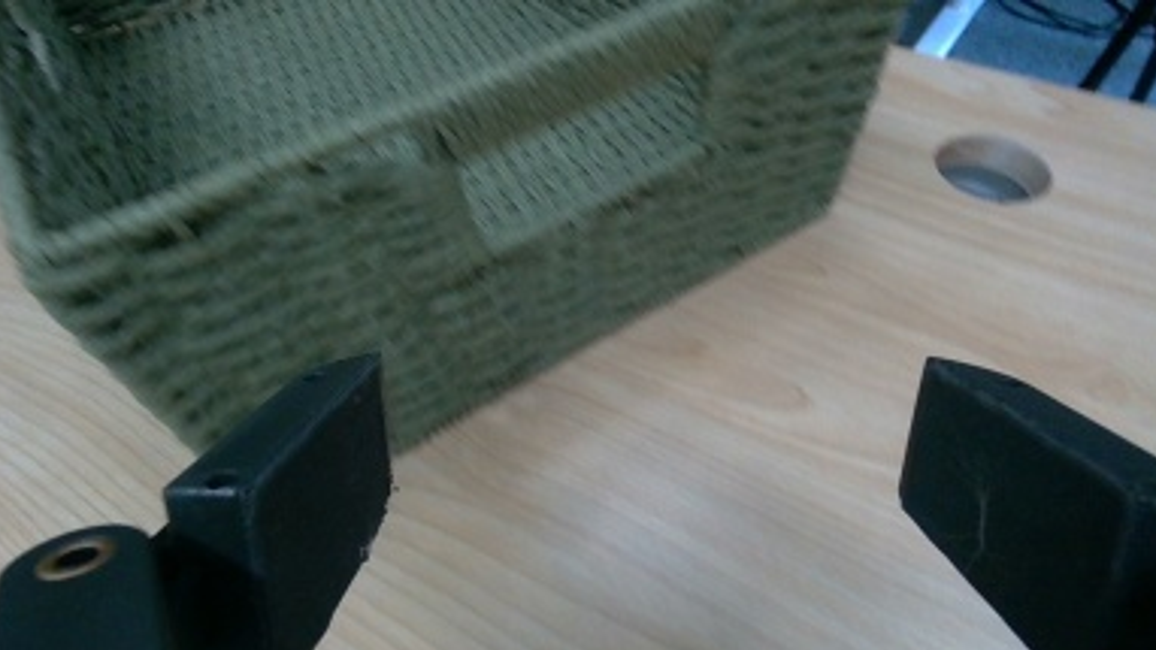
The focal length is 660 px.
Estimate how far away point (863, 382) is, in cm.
23.5
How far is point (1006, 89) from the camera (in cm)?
33.3
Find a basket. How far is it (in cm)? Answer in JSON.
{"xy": [316, 258], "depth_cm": 15.5}
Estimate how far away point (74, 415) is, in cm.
24.6
